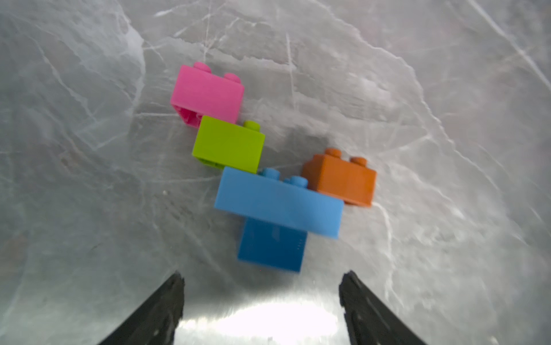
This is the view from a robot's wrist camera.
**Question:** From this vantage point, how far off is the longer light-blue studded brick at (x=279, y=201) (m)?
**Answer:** About 0.092 m from the camera.

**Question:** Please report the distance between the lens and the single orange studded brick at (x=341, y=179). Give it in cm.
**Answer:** The camera is 10.2 cm from the single orange studded brick at (x=341, y=179).

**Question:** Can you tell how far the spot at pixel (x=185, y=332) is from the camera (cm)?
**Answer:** It's 11.0 cm away.

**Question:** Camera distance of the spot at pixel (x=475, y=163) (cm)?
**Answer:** Roughly 15.3 cm from the viewpoint.

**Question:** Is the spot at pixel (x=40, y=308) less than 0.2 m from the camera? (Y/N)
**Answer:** Y.

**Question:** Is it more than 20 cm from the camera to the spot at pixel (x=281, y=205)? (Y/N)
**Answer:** N.

